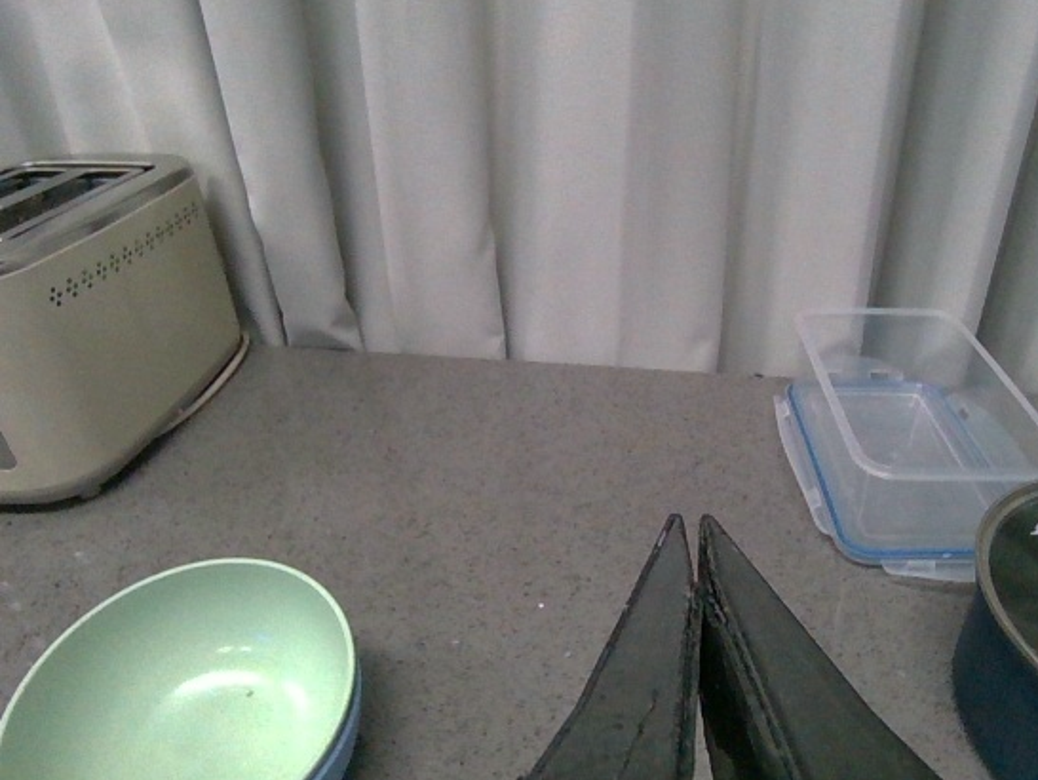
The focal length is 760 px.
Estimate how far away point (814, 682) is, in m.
0.070
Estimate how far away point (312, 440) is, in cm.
59.3
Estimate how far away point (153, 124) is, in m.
0.602
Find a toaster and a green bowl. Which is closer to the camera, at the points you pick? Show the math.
Toaster: at (120, 330), depth ≈ 53.1 cm
Green bowl: at (200, 687), depth ≈ 36.2 cm
Compare the depths: 36.2 < 53.1
Closer to the camera: green bowl
